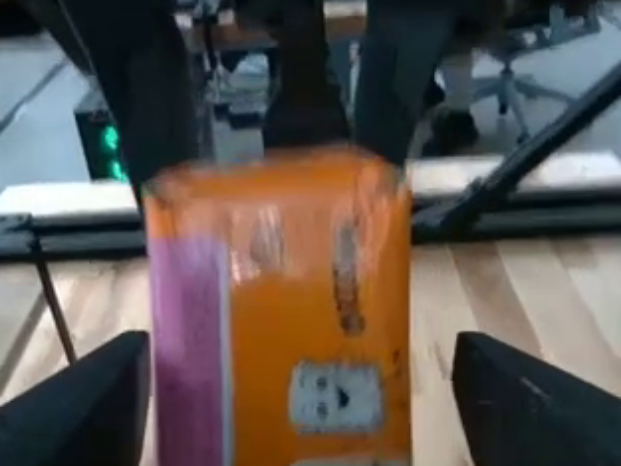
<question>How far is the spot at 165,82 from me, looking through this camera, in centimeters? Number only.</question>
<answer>12.1</answer>
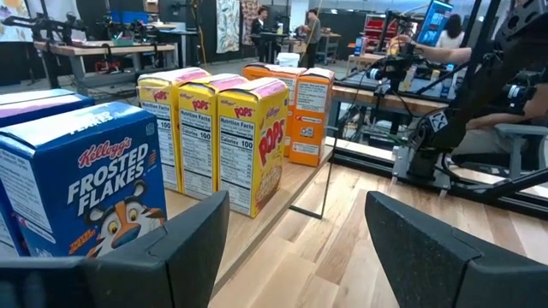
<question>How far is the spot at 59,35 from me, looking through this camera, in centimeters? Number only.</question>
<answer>303.0</answer>
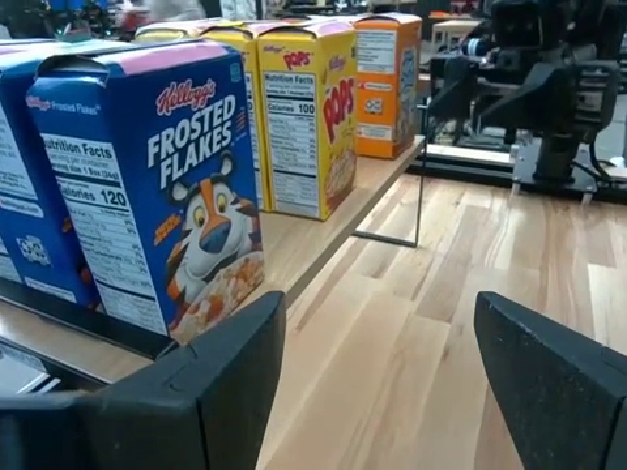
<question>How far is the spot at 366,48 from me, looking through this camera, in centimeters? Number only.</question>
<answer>36.9</answer>
